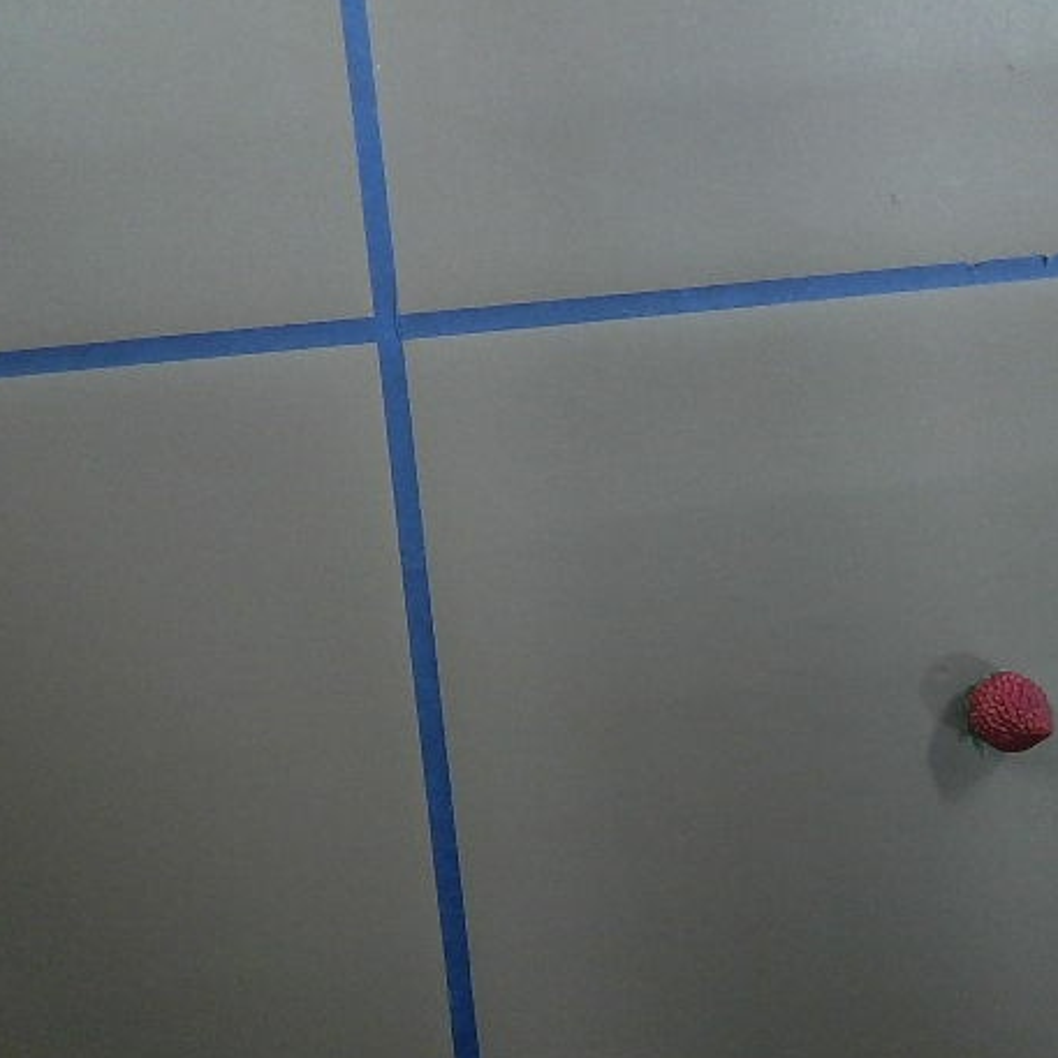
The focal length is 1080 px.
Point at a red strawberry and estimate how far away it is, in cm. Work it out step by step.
Position in the image: (1010, 716)
Edge pixels: (1010, 672), (1010, 751)
Size in pixels = 751 - 672 = 79 px
Actual size ≈ 3.0 cm
Depth = focal length · actual size / size in pixels = 1080 · 3.0 / 79 = 41.0 cm
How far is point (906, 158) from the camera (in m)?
0.433
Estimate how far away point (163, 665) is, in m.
0.417
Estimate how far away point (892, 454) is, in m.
0.434
